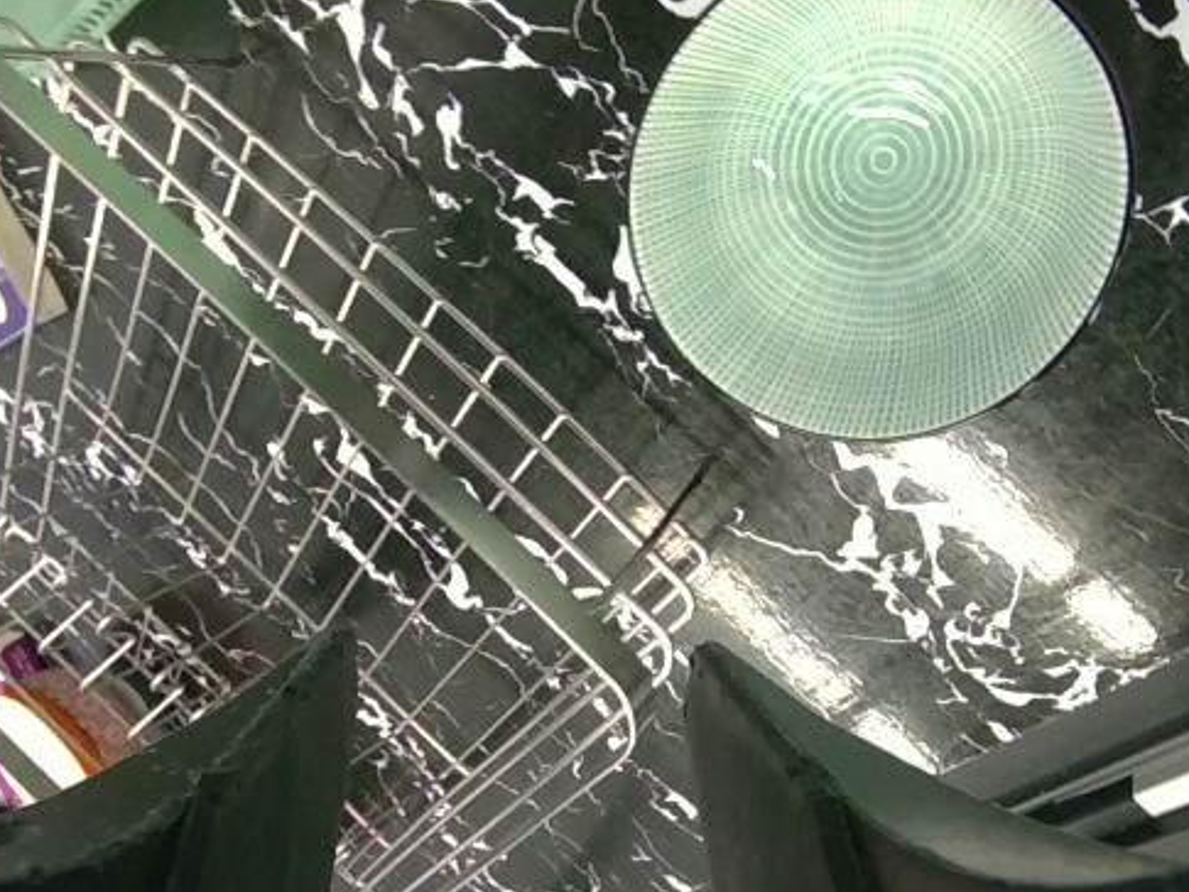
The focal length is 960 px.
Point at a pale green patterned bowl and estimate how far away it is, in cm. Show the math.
Location: (883, 180)
Edges: (708, 18), (1051, 361)
Span in the image = √((1051 - 708)² + (361 - 18)²) = 485 px
Physical span ≈ 10.8 cm
Distance from the camera = focal length · physical span / span in the image = 960 · 10.8 / 485 = 21.4 cm
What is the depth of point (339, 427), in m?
0.427
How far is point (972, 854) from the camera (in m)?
0.067
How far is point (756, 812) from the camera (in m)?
0.104
